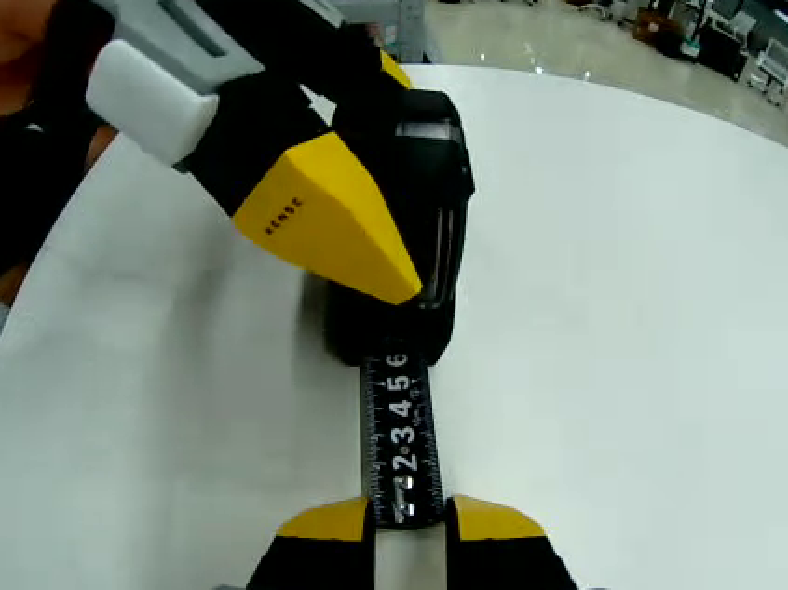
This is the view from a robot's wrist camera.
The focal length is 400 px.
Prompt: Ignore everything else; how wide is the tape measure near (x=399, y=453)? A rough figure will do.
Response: 25 mm.

